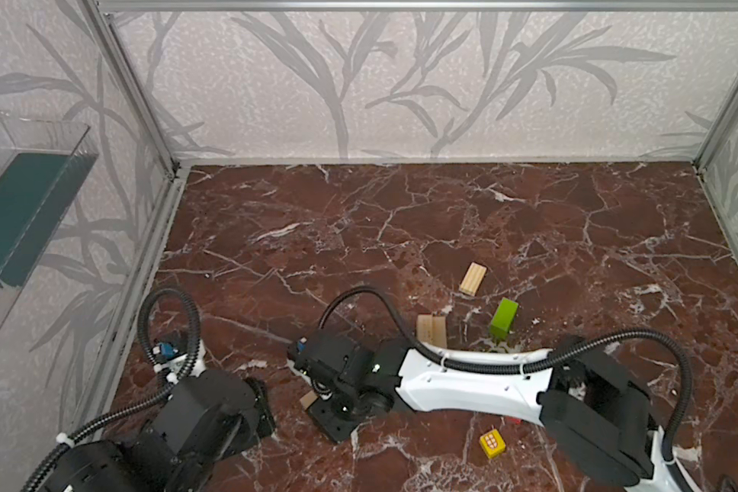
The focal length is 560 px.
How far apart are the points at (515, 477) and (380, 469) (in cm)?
20.1
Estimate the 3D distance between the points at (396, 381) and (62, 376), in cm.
63.5
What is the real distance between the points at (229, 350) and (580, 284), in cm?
64.0
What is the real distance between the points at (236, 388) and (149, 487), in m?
0.104
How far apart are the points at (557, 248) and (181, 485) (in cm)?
79.4
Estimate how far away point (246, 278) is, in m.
1.053
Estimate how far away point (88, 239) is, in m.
0.991
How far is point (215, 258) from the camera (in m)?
1.086
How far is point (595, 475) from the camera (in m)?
0.547
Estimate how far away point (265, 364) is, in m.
0.944
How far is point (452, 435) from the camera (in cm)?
87.1
